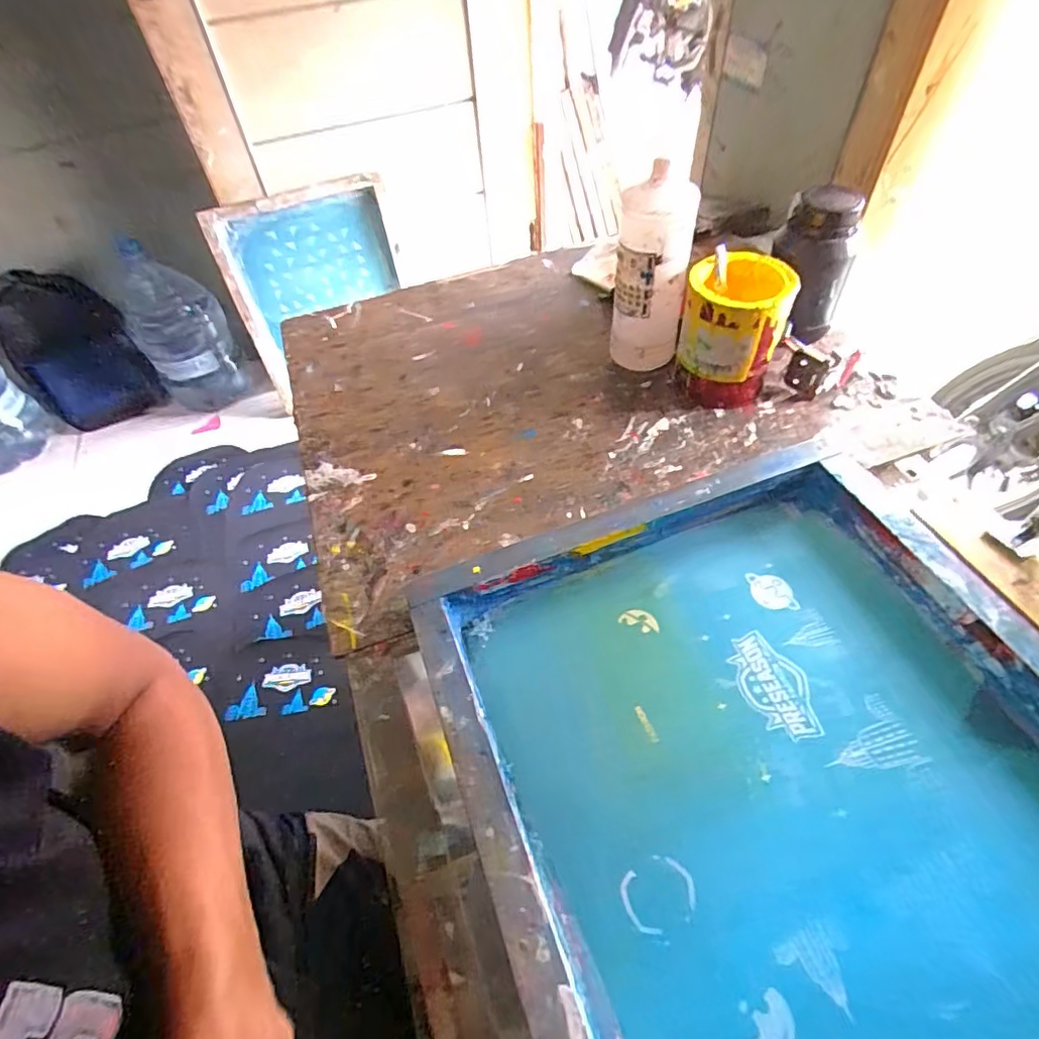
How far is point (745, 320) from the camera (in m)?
0.618
